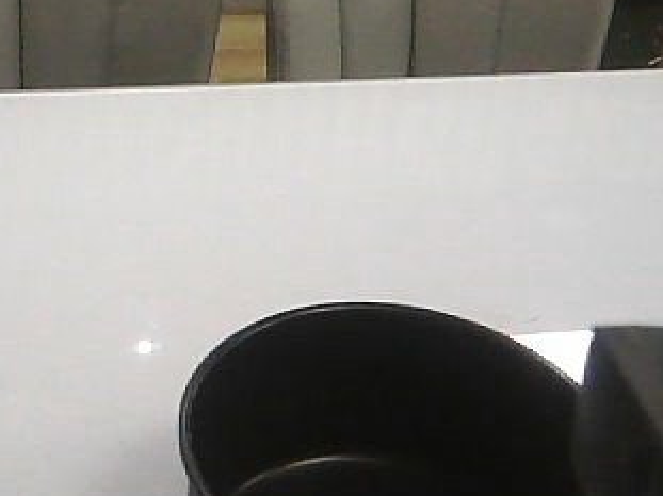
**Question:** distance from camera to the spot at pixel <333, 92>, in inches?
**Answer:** around 37.4 inches

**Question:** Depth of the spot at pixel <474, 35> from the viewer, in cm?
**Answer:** around 144.4 centimeters

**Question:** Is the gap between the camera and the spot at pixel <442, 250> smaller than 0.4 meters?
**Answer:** no

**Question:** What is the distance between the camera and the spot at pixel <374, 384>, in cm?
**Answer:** around 50.3 centimeters

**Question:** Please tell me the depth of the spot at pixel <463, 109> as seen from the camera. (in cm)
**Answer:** around 94.2 centimeters

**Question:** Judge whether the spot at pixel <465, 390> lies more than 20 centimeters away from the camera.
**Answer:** yes

